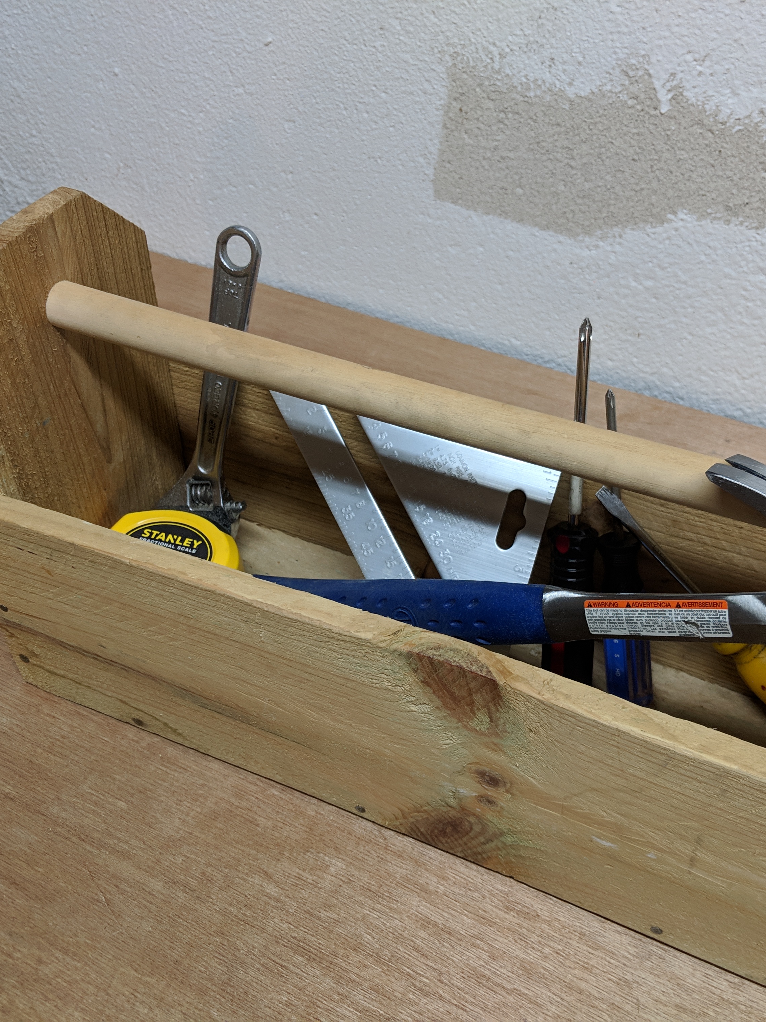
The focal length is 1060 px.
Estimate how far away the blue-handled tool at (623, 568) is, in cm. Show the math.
Edge pixels: (613, 394), (627, 701)
Actual size across the view ≈ 15.7 cm
Apparent size = √((627 - 613)² + (701 - 394)²) = 307 px
Depth = focal length × actual size / apparent size = 1060 × 15.7 / 307 = 54.2 cm
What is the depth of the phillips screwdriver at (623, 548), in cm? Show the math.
Edge pixels: (611, 391), (631, 701)
Actual size across the view ≈ 15.8 cm
Apparent size = √((631 - 611)² + (701 - 391)²) = 311 px
Depth = focal length × actual size / apparent size = 1060 × 15.8 / 311 = 53.9 cm
